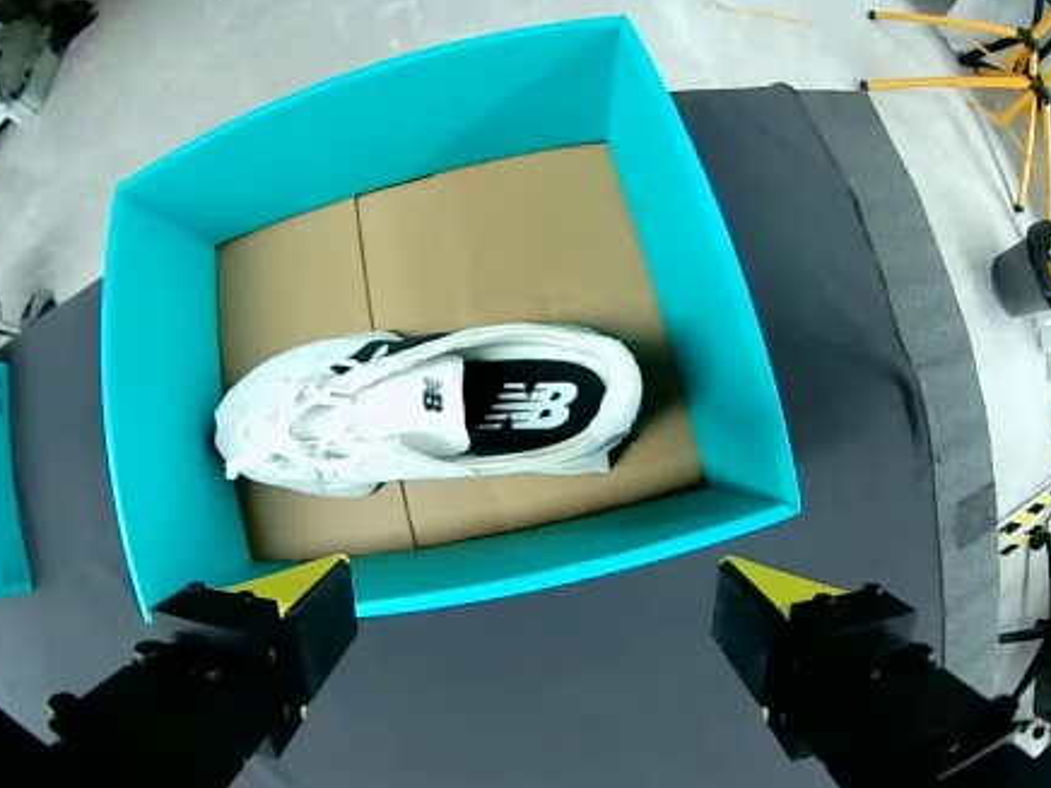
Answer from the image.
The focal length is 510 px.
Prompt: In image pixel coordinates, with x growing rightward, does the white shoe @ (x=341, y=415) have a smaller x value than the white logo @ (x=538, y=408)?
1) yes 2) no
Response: 1

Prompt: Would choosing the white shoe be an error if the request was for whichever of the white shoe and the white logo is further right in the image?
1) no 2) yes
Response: 2

